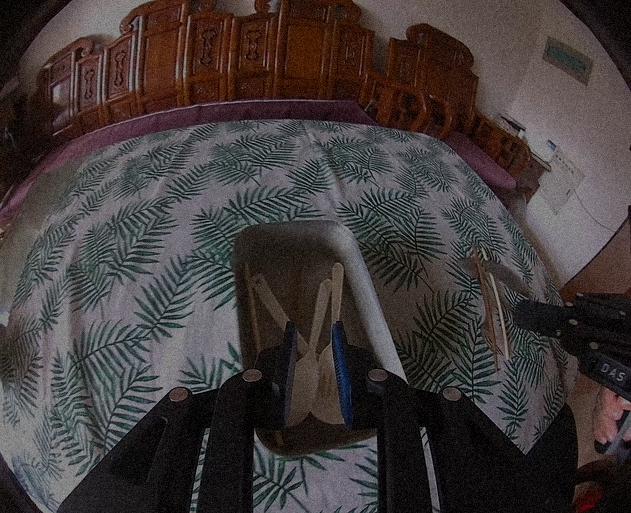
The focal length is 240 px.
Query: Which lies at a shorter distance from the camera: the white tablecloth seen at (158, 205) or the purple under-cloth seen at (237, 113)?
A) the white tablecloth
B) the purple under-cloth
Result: A
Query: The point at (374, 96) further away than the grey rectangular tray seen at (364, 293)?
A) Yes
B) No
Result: A
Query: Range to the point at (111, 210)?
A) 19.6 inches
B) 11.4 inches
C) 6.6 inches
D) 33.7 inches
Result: B
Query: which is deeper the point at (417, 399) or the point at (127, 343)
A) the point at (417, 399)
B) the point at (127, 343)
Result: B
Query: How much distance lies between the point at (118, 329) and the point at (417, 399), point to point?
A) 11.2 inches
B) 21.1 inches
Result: A
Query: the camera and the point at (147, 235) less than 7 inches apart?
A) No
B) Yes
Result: A
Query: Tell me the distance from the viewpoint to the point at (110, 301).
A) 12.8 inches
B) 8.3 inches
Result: B
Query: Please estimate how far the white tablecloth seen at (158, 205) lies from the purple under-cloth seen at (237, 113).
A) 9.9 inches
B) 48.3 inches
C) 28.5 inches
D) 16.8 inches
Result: C
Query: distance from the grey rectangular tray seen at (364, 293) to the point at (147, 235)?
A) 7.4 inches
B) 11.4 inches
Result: B
